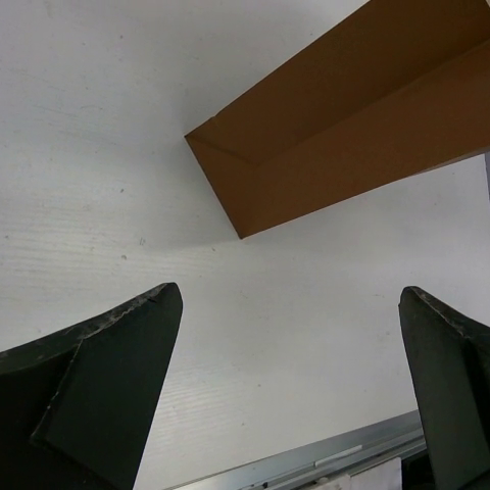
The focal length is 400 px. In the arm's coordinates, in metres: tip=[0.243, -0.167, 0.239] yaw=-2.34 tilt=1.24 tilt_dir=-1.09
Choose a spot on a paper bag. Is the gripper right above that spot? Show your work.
Paper bag: at (415, 86)
Where the gripper would land: (107, 318)
Error right in the picture: about 0.083 m
Error up in the picture: about 0.122 m
Picture right, in the arm's axes = (cos(yaw), sin(yaw)) = (cos(-2.34), sin(-2.34)) = (-0.696, -0.718)
Picture up, in the arm's axes = (-sin(yaw), cos(yaw)) = (0.718, -0.696)
Move = error right * picture right + error up * picture up = 0.083 * (-0.696, -0.718) + 0.122 * (0.718, -0.696) = (0.030, -0.145) m
New position = tip + move = (0.243, -0.167) + (0.030, -0.145) = (0.273, -0.312) m
Distance to move = sqrt(0.030^2 + (-0.145)^2) = 0.148 m
Lined up (within 0.02 m)? 0.148 >= 0.02, so no
